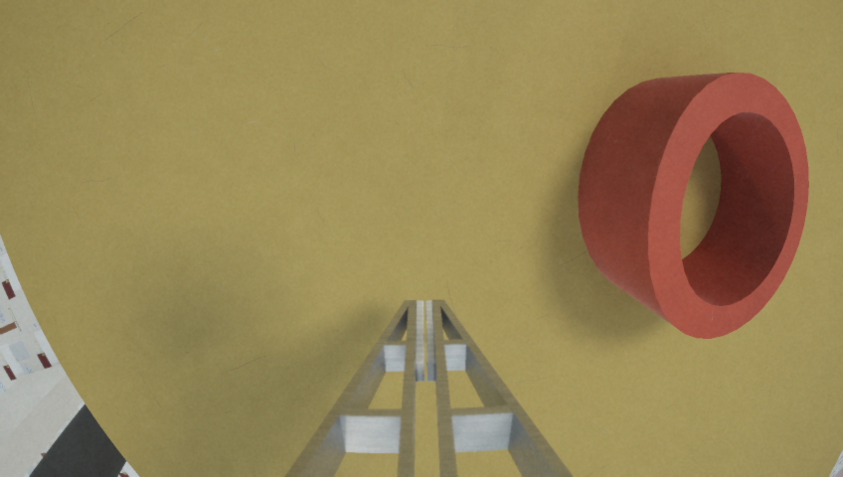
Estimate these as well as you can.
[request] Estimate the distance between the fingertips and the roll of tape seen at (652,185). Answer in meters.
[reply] Roughly 0.082 m.
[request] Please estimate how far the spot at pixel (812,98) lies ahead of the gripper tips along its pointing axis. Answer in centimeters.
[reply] Roughly 7.0 cm.
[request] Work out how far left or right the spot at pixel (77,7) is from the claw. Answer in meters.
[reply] Left by 0.146 m.
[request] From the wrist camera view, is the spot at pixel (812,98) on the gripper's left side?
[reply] No.
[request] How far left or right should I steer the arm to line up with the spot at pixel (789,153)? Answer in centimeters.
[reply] Right by 15.1 cm.
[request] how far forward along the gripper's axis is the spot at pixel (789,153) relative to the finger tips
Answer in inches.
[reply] Roughly 0.3 in.
